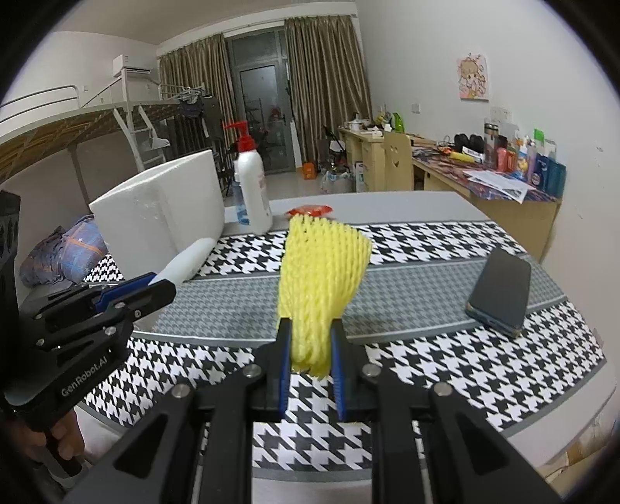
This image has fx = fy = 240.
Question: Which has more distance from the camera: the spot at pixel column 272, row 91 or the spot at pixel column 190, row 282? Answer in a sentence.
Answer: In terms of distance to the camera, between the spot at pixel column 190, row 282 and the spot at pixel column 272, row 91 the larger belongs to the spot at pixel column 272, row 91.

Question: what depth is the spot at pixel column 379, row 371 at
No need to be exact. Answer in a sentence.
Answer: In this image, the depth of the spot at pixel column 379, row 371 is roughly 76 mm.

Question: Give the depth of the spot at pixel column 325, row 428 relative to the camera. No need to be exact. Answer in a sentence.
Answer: Relative to the camera, the spot at pixel column 325, row 428 sits at a depth of 149 mm.

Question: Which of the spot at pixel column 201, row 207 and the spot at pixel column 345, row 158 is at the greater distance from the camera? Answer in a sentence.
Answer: Comparing the spot at pixel column 345, row 158 and the spot at pixel column 201, row 207, the more distant object is the spot at pixel column 345, row 158.

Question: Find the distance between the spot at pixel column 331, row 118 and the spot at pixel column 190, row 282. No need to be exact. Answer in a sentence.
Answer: The 3D distance between the spot at pixel column 331, row 118 and the spot at pixel column 190, row 282 comes to 3683 mm.

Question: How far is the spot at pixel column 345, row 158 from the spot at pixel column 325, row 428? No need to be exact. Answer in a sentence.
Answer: Measured in 3D, the distance from the spot at pixel column 345, row 158 to the spot at pixel column 325, row 428 is 3149 mm.

